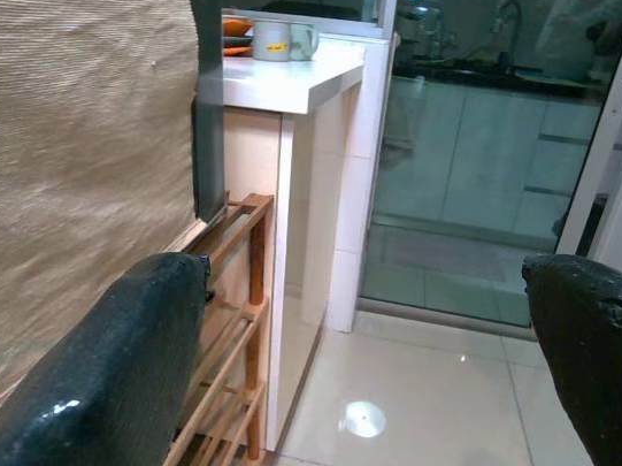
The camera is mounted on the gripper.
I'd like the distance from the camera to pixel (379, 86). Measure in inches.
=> roughly 41.0 inches
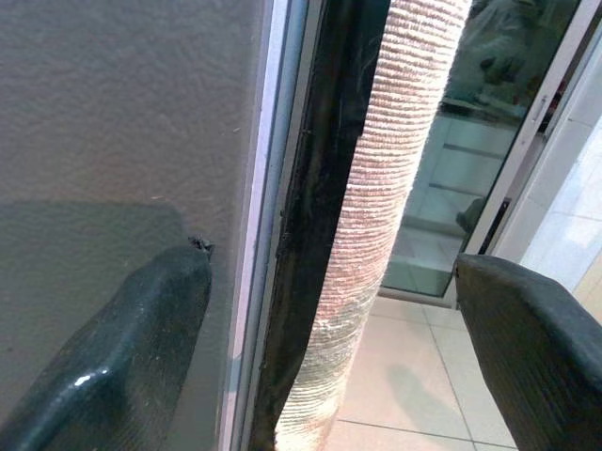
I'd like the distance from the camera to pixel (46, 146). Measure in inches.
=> roughly 3.6 inches
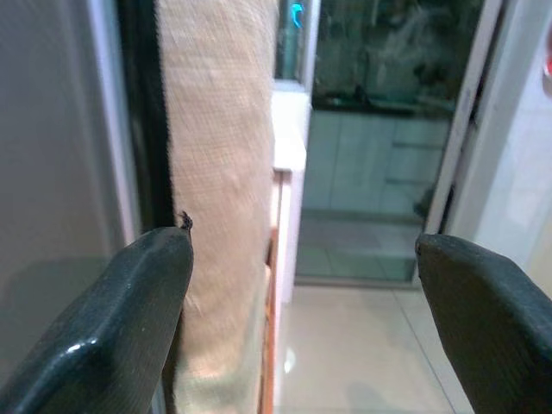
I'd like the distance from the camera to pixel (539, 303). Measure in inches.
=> roughly 2.4 inches
